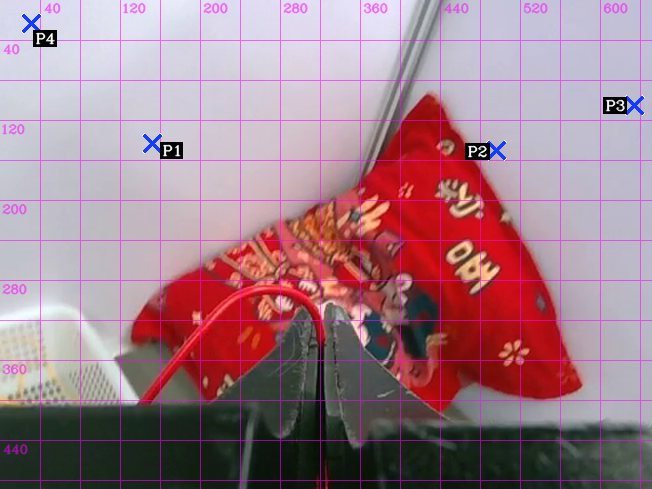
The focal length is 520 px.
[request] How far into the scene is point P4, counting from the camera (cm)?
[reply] 48.3
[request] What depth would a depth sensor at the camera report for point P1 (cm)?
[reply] 65.1
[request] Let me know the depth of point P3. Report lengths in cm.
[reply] 65.2
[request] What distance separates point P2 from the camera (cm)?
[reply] 80.7
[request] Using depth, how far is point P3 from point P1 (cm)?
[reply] 60.9
